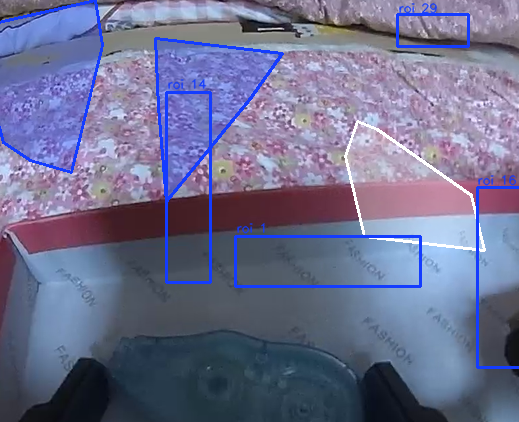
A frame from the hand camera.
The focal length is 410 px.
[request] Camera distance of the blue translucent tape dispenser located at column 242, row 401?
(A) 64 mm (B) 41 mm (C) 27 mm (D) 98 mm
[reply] (D)
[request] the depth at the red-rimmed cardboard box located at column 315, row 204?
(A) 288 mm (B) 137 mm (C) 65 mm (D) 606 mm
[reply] (B)
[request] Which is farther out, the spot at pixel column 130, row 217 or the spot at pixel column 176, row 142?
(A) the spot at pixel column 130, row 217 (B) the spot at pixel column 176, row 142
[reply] (B)
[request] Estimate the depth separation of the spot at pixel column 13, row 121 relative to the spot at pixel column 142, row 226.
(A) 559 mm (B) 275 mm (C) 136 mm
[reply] (C)
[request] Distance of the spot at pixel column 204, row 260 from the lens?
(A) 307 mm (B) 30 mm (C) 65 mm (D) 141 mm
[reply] (D)
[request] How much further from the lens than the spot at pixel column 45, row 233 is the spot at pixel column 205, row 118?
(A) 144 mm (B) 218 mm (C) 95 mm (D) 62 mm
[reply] (A)
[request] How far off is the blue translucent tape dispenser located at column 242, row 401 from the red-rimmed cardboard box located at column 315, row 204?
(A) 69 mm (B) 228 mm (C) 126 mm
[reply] (A)
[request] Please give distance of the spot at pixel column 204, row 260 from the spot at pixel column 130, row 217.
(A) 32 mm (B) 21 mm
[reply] (A)
